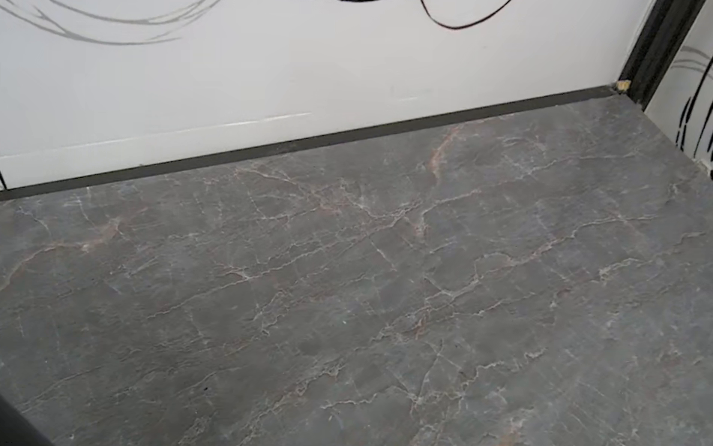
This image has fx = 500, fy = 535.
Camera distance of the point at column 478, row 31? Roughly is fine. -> 48 cm
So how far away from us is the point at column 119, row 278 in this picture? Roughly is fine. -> 34 cm
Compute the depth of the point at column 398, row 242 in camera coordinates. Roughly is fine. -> 38 cm
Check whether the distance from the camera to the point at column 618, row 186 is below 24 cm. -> no
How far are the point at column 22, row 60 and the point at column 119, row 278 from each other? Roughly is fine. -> 17 cm
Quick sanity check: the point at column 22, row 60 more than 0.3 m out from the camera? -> yes
